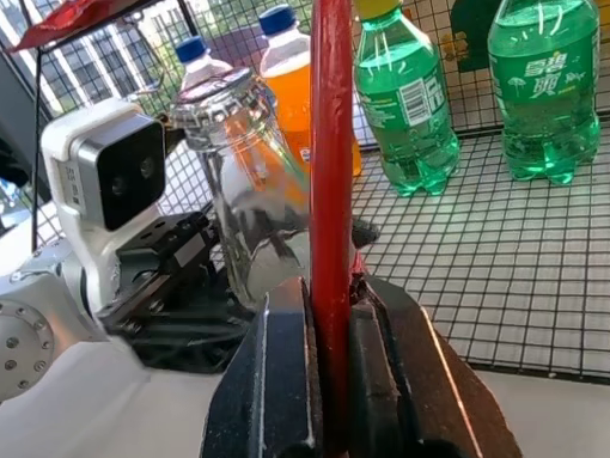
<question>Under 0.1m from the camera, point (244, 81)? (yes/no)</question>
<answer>No</answer>
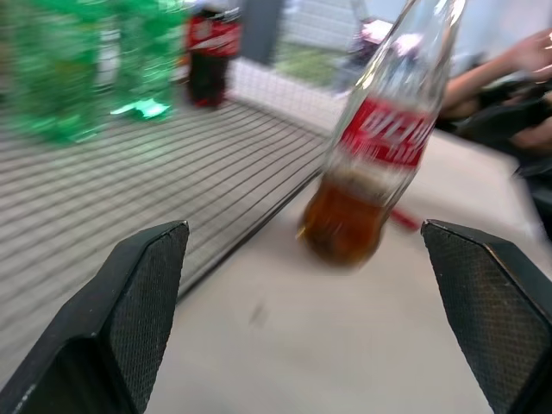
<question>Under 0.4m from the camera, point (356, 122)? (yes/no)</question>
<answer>Yes</answer>
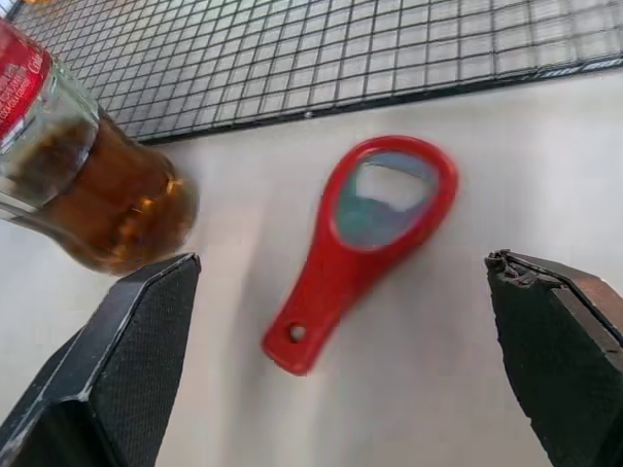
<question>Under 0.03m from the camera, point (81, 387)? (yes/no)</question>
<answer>No</answer>
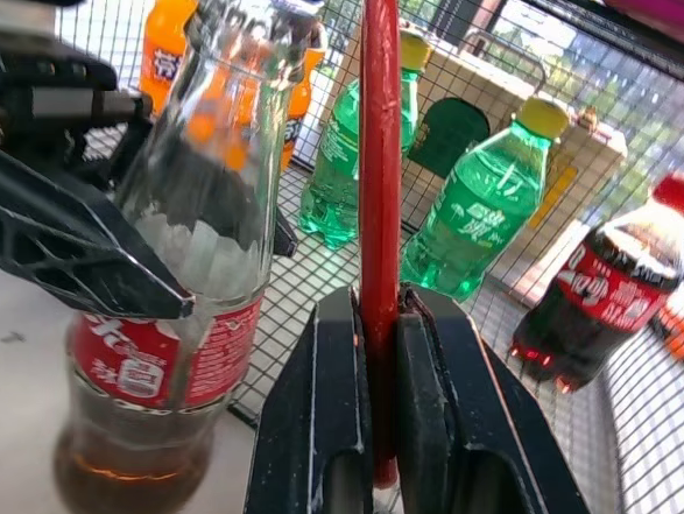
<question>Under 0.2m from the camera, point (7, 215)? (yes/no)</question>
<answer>Yes</answer>
